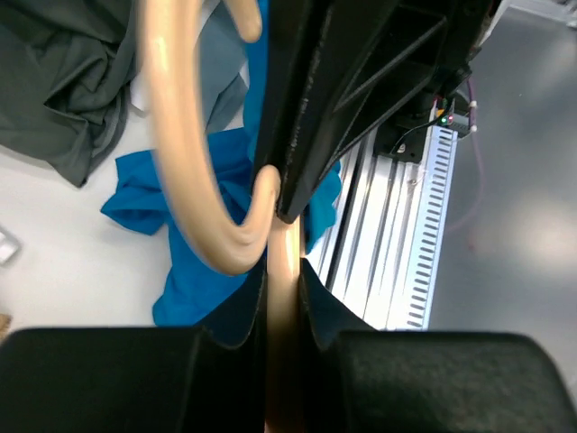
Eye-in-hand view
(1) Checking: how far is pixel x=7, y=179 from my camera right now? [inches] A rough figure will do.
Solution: About 18 in
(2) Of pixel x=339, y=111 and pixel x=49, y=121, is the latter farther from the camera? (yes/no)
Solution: Yes
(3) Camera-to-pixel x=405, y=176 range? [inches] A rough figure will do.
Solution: About 20 in
